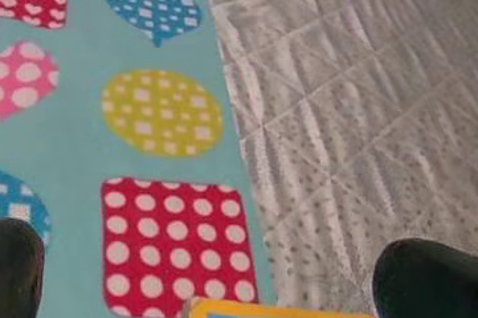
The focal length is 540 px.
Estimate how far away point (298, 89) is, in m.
0.68
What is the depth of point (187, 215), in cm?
50.4
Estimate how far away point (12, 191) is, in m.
0.47
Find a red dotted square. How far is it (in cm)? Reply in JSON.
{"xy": [175, 236], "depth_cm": 48.7}
